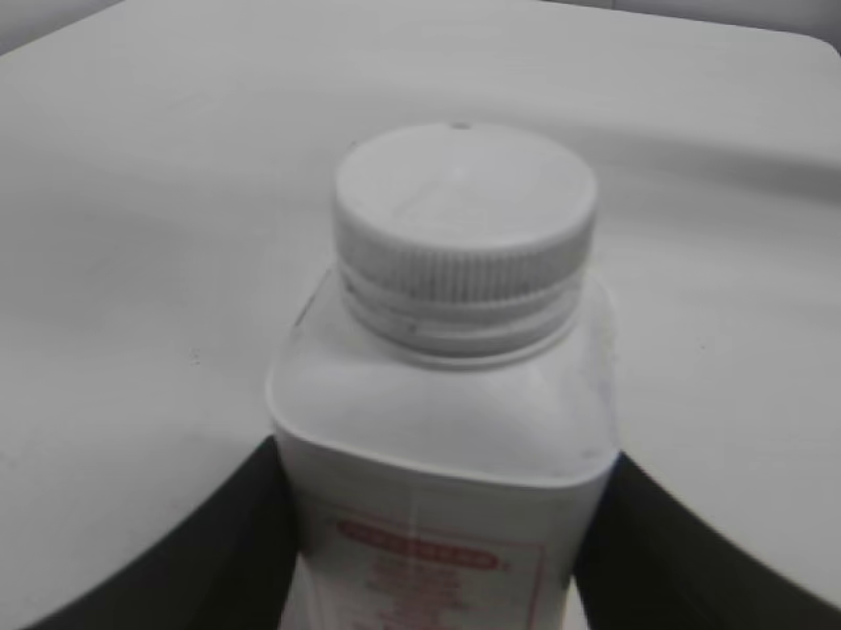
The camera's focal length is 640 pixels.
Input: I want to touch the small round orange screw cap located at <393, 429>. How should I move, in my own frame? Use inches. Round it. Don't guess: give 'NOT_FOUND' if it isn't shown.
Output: NOT_FOUND
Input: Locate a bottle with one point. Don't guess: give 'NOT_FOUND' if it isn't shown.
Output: <447, 460>
